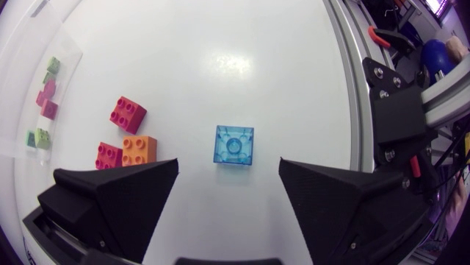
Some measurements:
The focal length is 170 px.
Side to side, the width of the translucent blue brick at x=233, y=137 is about 0.031 metres.
The estimated depth of the orange brick at x=139, y=146 from the camera is 0.143 metres.
The distance from the camera to the translucent blue brick at x=233, y=137 is 0.140 metres.
